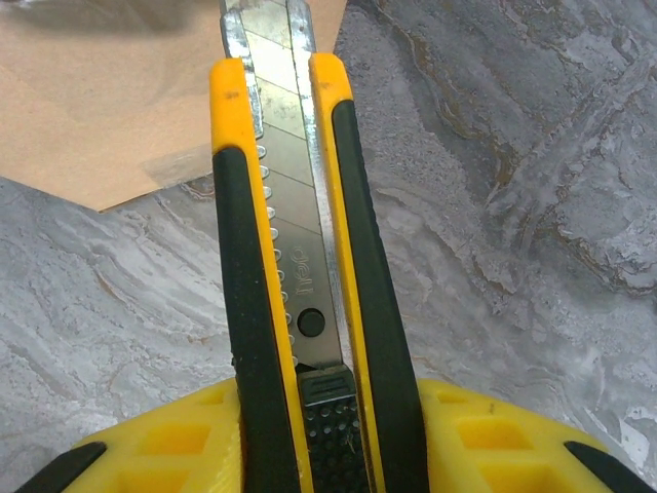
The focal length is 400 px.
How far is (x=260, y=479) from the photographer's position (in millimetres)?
69

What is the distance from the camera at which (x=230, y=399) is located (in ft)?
0.250

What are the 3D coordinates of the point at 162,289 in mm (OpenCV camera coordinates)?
(-100, 25, 239)

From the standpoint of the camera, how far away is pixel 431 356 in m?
0.266

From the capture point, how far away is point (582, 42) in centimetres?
30.6

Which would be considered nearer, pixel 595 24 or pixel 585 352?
pixel 585 352

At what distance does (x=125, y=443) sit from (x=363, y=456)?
42 millimetres

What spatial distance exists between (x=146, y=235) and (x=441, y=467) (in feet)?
0.729

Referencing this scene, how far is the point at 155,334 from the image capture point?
0.775 ft

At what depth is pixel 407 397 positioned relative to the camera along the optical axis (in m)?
0.074

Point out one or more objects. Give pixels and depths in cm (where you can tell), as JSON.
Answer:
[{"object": "express box", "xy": [114, 92]}, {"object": "yellow-and-black utility knife", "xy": [299, 258], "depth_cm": 8.3}]

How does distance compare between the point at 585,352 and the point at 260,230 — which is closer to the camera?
the point at 260,230

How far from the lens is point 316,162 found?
0.084m

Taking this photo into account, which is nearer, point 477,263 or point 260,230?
point 260,230

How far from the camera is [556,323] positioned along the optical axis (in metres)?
0.284

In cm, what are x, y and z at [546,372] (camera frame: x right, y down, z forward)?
(15.2, 8.8, 28.0)

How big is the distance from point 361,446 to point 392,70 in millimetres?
259

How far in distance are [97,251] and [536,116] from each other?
311 mm
